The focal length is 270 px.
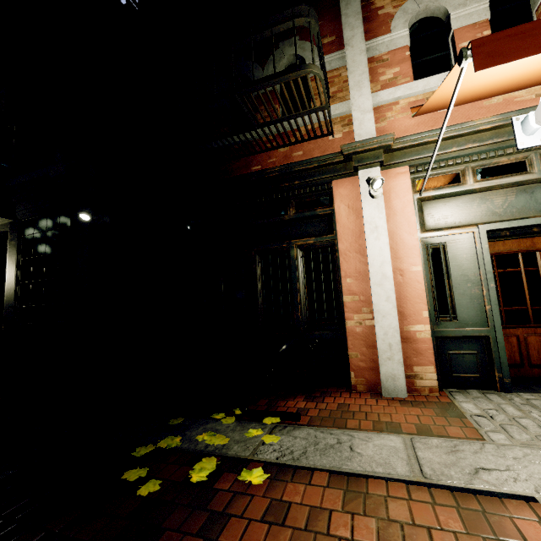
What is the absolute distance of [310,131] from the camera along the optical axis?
434 centimetres

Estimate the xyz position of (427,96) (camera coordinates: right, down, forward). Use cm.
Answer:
(221, -245, 382)

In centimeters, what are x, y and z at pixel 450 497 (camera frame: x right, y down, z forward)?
(114, 143, 171)

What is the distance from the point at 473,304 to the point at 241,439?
130 inches

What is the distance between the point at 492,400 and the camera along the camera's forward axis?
3.10m

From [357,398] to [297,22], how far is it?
4566 mm

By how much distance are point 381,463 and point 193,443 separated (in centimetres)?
165

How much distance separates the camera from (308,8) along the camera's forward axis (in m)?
3.08

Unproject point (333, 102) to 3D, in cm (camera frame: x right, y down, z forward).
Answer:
(99, -264, 426)

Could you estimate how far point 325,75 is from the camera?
384 cm

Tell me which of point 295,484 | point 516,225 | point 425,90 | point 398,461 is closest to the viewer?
point 295,484

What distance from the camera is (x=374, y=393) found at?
364 centimetres

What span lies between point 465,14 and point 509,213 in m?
2.83

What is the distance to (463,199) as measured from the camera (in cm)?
373

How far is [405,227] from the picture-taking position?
3.75 metres

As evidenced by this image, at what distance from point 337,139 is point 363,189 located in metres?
0.98

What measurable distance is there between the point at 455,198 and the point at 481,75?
1608mm

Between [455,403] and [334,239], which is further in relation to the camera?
[334,239]

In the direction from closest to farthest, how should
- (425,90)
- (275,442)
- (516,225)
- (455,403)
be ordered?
(275,442), (455,403), (516,225), (425,90)

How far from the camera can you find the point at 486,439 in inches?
89.9

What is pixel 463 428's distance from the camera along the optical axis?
256cm

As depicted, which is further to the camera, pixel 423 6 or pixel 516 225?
pixel 423 6
